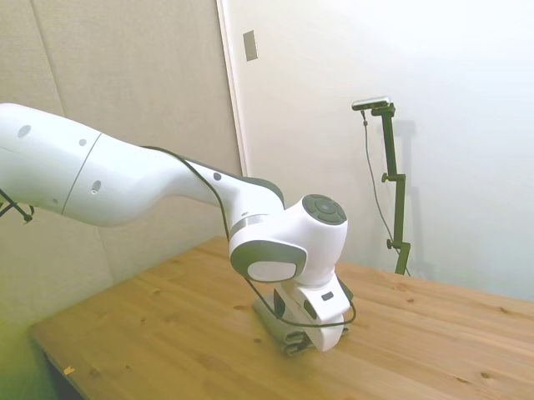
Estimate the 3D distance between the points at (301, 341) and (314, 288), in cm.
16.7
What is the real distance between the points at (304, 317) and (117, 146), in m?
0.414
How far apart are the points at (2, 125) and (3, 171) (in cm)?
4.6
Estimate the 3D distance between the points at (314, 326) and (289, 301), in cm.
7.1
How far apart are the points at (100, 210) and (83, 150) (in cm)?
6.8
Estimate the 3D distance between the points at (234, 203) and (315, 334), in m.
0.264
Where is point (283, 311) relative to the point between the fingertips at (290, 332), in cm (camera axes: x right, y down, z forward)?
-1.5, -3.8, 1.7
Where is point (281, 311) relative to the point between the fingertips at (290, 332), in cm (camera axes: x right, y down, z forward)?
-1.9, -4.0, 1.3
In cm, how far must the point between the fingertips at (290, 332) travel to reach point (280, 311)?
4.6
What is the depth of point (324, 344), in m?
0.541
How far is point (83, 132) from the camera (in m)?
0.371
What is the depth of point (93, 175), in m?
0.352
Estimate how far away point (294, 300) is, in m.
0.597
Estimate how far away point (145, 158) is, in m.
0.405
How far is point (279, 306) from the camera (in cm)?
68.6
